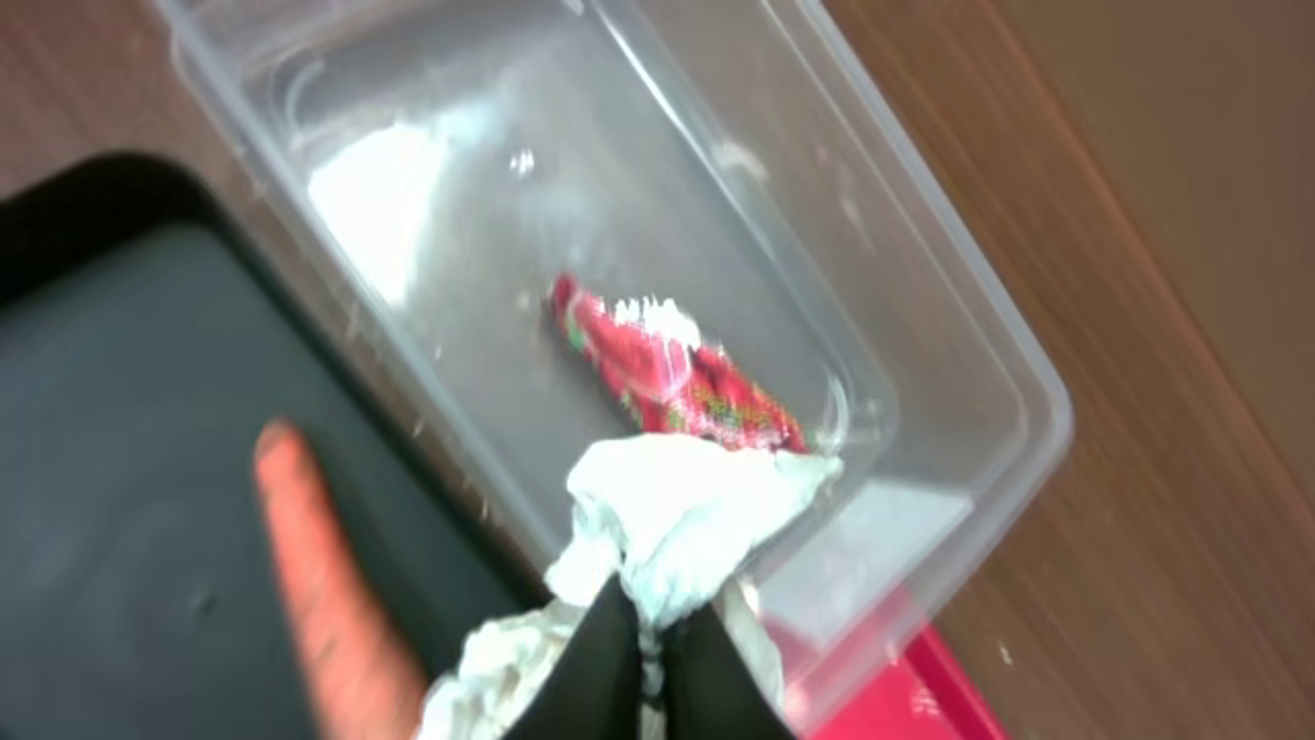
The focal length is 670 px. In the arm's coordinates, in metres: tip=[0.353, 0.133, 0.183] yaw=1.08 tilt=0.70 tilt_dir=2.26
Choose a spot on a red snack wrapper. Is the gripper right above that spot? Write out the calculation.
Red snack wrapper: at (679, 381)
Where the gripper would land: (509, 533)
Error right in the image: about 0.060 m
Error up in the image: about 0.062 m
Image right, in the arm's axes = (cos(yaw), sin(yaw)) = (cos(1.08), sin(1.08)) = (0.471, 0.882)
Image up, in the arm's axes = (-sin(yaw), cos(yaw)) = (-0.882, 0.471)
Move = error right * image right + error up * image up = 0.060 * (0.471, 0.882) + 0.062 * (-0.882, 0.471) = (-0.026, 0.082) m
Goal = tip + move = (0.353, 0.133) + (-0.026, 0.082) = (0.327, 0.215) m
Distance to move = sqrt((-0.026)^2 + 0.082^2) = 0.086 m
Lined up (within 0.02 m)? 0.086 >= 0.02, so no
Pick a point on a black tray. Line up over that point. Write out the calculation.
Black tray: at (124, 371)
Where the gripper would land: (509, 533)
Error right in the image: about -0.143 m
Error up in the image: about 0.058 m
Image right, in the arm's axes = (cos(yaw), sin(yaw)) = (cos(1.08), sin(1.08)) = (0.471, 0.882)
Image up, in the arm's axes = (-sin(yaw), cos(yaw)) = (-0.882, 0.471)
Move = error right * image right + error up * image up = -0.143 * (0.471, 0.882) + 0.058 * (-0.882, 0.471) = (-0.119, -0.099) m
Goal = tip + move = (0.353, 0.133) + (-0.119, -0.099) = (0.234, 0.034) m
Distance to move = sqrt((-0.119)^2 + (-0.099)^2) = 0.155 m
Already lined up (within 0.02 m)? 0.155 >= 0.02, so no
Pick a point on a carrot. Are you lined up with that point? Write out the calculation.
Carrot: at (319, 566)
Where the gripper would land: (509, 533)
Error right in the image: about -0.070 m
Error up in the image: about -0.011 m
Image right, in the arm's axes = (cos(yaw), sin(yaw)) = (cos(1.08), sin(1.08)) = (0.471, 0.882)
Image up, in the arm's axes = (-sin(yaw), cos(yaw)) = (-0.882, 0.471)
Move = error right * image right + error up * image up = -0.070 * (0.471, 0.882) + (-0.011) * (-0.882, 0.471) = (-0.023, -0.067) m
Goal = tip + move = (0.353, 0.133) + (-0.023, -0.067) = (0.330, 0.066) m
Distance to move = sqrt((-0.023)^2 + (-0.067)^2) = 0.071 m
Lined up (within 0.02 m)? 0.071 >= 0.02, so no
